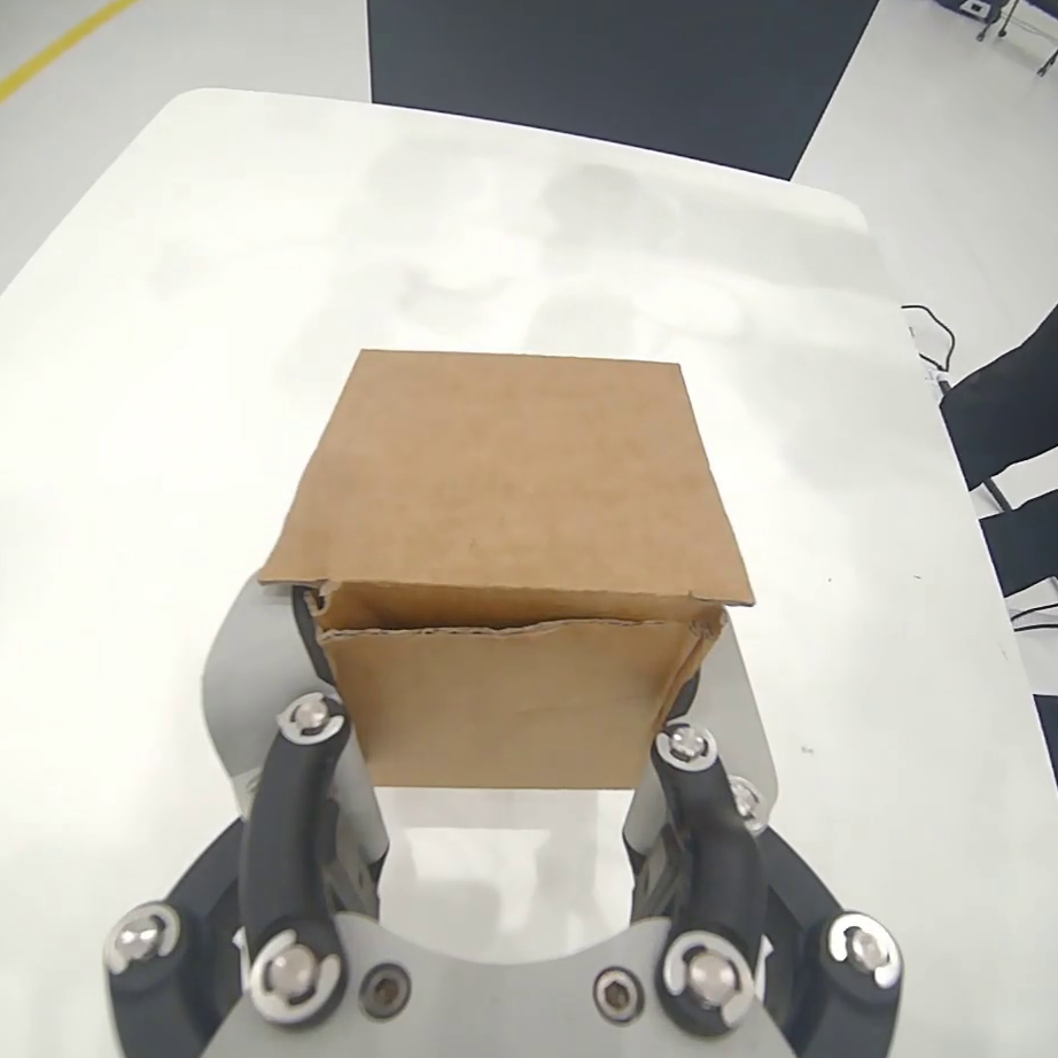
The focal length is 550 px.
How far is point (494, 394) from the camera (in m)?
0.124
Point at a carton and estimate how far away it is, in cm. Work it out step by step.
Location: (510, 503)
Edge pixels: (264, 564), (748, 580)
Apparent span = sqrt((748 - 264)^2 + (580 - 564)^2) = 484 px
Actual span ≈ 8.4 cm
Distance from the camera = focal length * actual span / apparent span = 550 * 8.4 / 484 = 9.5 cm
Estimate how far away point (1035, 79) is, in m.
3.139
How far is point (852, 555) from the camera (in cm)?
28.7
